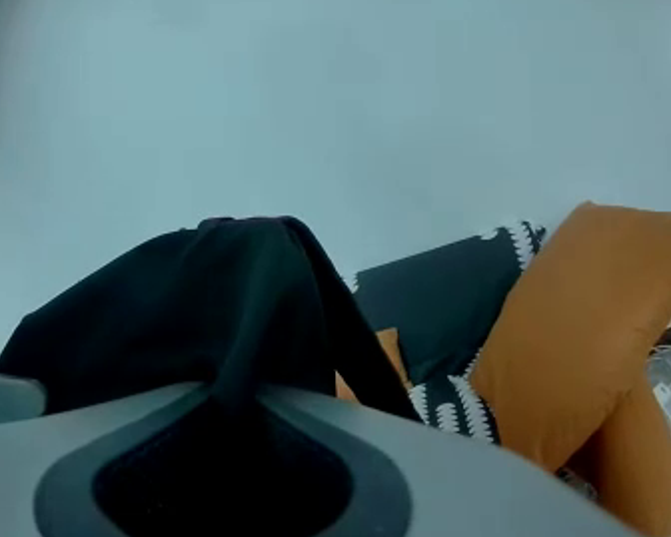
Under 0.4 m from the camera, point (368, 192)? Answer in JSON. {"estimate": false}
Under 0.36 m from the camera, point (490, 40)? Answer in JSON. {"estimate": false}
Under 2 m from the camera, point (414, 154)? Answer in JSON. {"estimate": true}
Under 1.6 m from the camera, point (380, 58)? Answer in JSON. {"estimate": true}
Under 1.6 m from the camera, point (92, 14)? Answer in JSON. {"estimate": true}
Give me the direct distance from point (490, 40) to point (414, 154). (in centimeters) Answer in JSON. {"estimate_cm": 37.3}
